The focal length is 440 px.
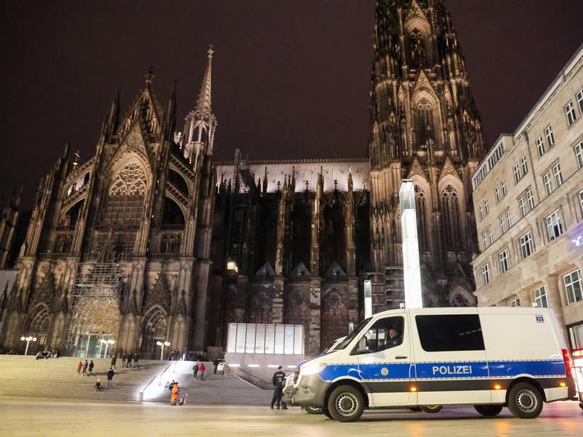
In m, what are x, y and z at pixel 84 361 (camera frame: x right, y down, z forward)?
(-14.34, 9.92, 30.68)

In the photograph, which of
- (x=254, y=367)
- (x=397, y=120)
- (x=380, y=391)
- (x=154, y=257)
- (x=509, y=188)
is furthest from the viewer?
(x=397, y=120)

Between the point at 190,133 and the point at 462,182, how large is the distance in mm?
34092

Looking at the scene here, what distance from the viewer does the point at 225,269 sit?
150 ft

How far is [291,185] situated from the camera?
1986 inches

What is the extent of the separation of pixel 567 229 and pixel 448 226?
77.3 feet

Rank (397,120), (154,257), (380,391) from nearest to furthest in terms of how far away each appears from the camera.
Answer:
(380,391), (154,257), (397,120)

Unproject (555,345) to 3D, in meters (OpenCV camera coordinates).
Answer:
(5.30, 2.55, 8.80)

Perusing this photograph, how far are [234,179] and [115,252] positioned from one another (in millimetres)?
18804

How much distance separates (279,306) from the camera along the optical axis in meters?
44.8

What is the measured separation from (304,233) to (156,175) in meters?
19.1

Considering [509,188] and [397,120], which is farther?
[397,120]

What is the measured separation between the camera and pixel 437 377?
8.44m

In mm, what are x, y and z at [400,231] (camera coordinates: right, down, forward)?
(10139, 1217, 40880)

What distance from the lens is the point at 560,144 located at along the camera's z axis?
787 inches

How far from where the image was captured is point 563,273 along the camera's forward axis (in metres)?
19.6

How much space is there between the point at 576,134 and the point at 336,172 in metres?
43.8

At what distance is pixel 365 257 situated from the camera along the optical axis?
166ft

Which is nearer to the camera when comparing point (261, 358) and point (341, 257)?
point (261, 358)

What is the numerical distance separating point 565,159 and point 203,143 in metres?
45.0

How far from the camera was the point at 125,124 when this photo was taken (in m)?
46.3

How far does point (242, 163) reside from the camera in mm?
61525

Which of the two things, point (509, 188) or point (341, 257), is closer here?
point (509, 188)
